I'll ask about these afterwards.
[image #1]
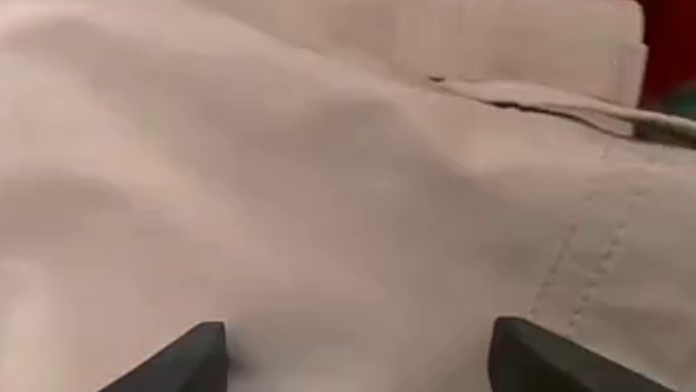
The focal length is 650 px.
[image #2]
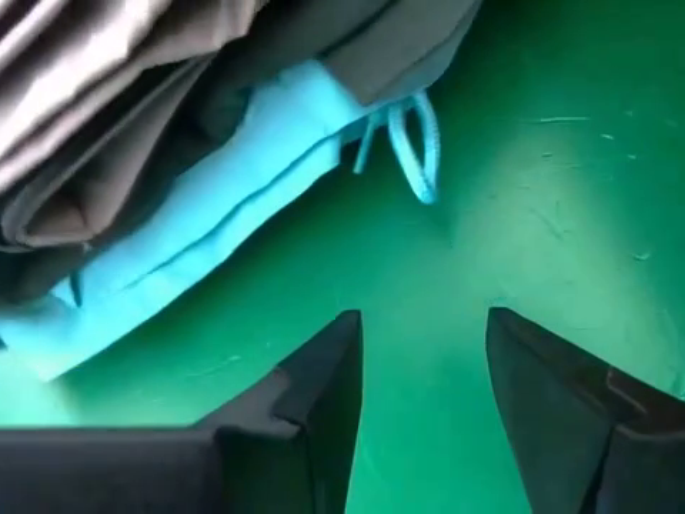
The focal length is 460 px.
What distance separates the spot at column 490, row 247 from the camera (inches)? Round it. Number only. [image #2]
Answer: 7
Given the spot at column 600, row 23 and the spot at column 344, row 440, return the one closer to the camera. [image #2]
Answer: spot at column 344, row 440
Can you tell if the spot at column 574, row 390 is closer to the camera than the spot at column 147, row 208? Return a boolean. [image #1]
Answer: true
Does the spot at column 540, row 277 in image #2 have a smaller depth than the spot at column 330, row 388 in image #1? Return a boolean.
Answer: false
